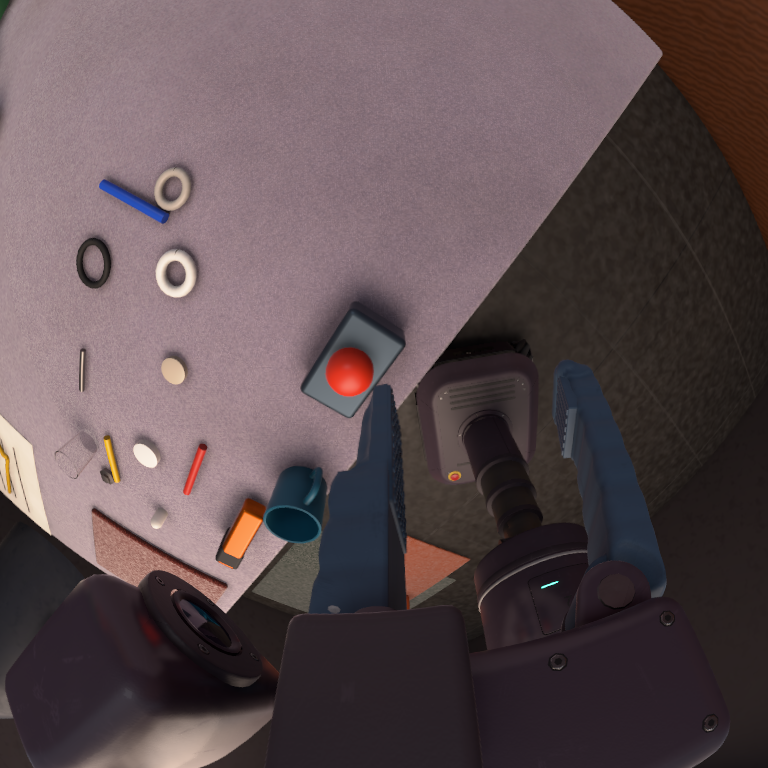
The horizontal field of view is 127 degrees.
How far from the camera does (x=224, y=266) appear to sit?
1.315ft

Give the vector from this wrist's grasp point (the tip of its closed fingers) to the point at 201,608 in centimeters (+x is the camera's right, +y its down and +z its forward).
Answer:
(-6.0, 5.0, -12.8)

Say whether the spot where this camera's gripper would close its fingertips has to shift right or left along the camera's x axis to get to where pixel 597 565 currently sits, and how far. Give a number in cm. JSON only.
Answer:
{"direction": "right", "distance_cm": 5.3}

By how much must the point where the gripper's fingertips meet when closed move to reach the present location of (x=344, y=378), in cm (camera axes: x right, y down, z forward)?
(-5.1, -2.1, 17.7)

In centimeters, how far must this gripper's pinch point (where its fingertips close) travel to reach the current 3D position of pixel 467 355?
93.7

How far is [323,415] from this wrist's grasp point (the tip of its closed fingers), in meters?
0.315

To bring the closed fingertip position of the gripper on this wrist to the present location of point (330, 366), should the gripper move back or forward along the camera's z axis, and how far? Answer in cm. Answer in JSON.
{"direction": "forward", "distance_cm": 18.3}

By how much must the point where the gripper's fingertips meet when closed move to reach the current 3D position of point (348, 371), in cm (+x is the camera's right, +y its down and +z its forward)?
(-4.6, -2.8, 17.4)

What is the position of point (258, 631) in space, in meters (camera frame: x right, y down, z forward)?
(-0.890, 1.755, 1.913)

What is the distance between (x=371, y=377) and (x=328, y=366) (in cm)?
5.1

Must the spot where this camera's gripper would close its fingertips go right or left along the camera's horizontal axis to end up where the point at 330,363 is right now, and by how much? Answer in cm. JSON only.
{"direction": "left", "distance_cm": 6.8}

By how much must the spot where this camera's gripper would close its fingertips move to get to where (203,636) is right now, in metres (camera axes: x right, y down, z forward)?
(-0.051, 0.046, -0.144)

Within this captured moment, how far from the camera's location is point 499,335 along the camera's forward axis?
47.07 inches

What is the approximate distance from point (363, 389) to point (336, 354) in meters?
0.050

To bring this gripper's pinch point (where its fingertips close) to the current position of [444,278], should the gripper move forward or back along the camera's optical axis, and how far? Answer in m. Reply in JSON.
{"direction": "forward", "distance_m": 0.208}

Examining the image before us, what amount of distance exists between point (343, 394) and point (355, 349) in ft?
0.175

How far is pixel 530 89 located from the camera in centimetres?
29.3

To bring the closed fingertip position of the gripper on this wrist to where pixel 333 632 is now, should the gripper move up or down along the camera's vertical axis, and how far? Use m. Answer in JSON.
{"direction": "down", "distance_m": 0.027}

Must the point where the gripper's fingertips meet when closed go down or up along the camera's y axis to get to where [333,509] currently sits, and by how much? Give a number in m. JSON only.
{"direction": "down", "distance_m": 0.029}

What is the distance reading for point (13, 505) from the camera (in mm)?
1282
